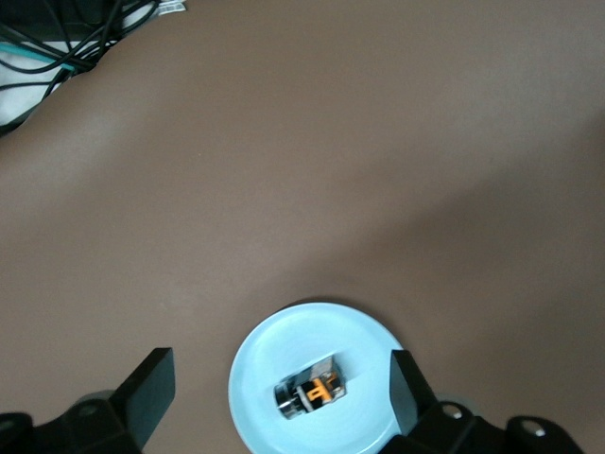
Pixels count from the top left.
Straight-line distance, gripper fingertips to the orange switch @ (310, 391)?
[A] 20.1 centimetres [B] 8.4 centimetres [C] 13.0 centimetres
[A] 20.1 centimetres
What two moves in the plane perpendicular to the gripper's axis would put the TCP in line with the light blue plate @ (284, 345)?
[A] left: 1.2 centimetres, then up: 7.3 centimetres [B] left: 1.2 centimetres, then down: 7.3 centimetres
[B] left: 1.2 centimetres, then down: 7.3 centimetres
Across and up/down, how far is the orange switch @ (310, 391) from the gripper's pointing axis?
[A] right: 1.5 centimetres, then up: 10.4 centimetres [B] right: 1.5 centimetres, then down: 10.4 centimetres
[B] right: 1.5 centimetres, then down: 10.4 centimetres
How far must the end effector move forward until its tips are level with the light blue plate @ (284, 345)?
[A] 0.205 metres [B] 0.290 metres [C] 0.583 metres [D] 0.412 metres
[A] 0.205 metres
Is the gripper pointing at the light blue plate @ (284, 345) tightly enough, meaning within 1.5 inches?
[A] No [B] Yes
[A] No
